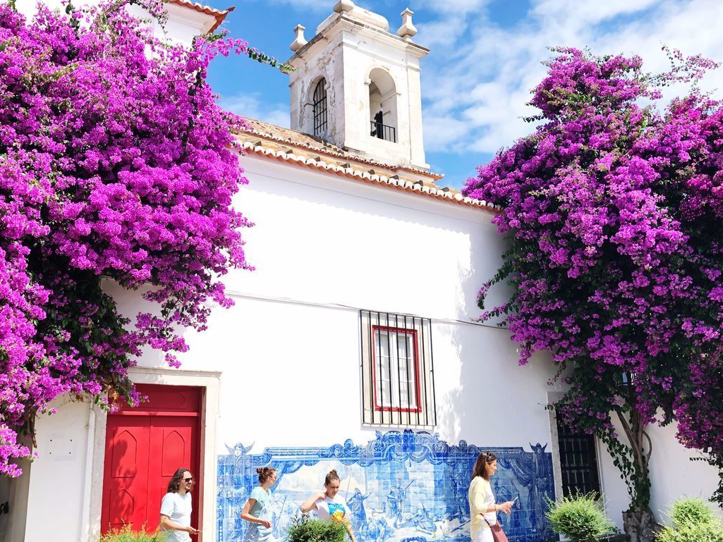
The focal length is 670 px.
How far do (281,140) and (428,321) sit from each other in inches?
217

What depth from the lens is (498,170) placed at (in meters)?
11.9

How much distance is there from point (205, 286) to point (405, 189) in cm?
387

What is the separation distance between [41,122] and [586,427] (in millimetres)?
8905

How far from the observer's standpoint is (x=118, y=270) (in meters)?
6.73

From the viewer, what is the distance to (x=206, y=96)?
289 inches

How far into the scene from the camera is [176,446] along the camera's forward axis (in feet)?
24.8

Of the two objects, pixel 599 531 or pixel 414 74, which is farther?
pixel 414 74

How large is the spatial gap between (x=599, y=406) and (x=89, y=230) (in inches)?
319

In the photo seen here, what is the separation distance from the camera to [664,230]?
9551 millimetres

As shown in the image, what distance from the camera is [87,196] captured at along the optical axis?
6.37 meters

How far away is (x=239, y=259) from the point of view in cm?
739

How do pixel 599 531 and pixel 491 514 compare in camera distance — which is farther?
pixel 599 531

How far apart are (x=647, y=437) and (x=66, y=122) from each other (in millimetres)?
9785

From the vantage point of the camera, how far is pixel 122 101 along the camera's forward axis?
668 cm

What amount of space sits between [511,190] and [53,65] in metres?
7.27

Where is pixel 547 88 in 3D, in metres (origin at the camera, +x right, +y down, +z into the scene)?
(3.20, -3.14, 11.73)

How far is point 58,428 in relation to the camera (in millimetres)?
6767

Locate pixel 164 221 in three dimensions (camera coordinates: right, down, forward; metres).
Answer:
(-1.98, -0.50, 6.63)

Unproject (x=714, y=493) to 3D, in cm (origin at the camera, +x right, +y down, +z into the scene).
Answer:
(524, 332, 1005)

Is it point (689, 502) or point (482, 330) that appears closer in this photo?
point (689, 502)

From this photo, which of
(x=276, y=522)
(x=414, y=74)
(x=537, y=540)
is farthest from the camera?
(x=414, y=74)

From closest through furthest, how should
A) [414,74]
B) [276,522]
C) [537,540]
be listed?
[276,522] < [537,540] < [414,74]
